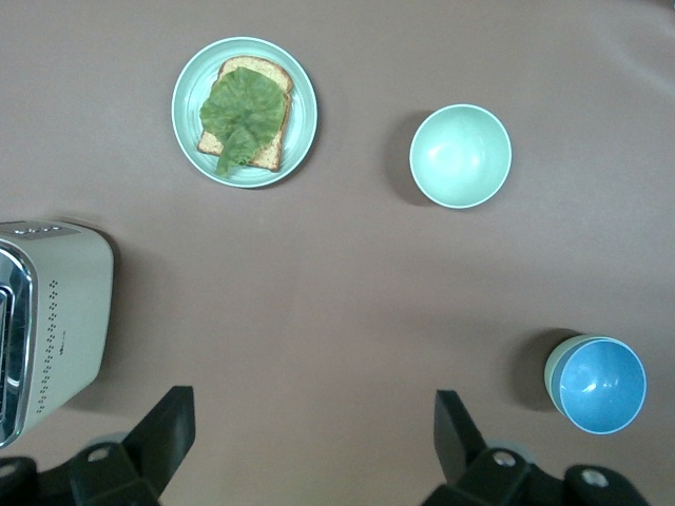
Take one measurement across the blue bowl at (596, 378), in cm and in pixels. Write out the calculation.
Actual size ≈ 13.2 cm
Edges: (546, 385), (645, 385)
Size in the image = 645 - 546 = 99 px
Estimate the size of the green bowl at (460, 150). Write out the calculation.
Actual size ≈ 13.6 cm
Edges: (460, 104), (460, 208)
Size in the image = 208 - 104 = 104 px
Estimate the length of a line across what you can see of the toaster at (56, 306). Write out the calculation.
Actual size ≈ 24.6 cm
Edges: (56, 221), (56, 408)
Size in the image = 408 - 221 = 187 px
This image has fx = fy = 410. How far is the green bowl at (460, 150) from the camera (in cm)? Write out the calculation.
Depth = focal length * actual size / size in the image = 410 * 13.6 / 104 = 53.6 cm
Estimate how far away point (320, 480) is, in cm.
66.2
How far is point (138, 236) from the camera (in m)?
0.605
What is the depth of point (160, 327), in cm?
62.6
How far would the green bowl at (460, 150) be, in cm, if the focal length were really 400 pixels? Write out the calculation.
Depth = focal length * actual size / size in the image = 400 * 13.6 / 104 = 52.3 cm
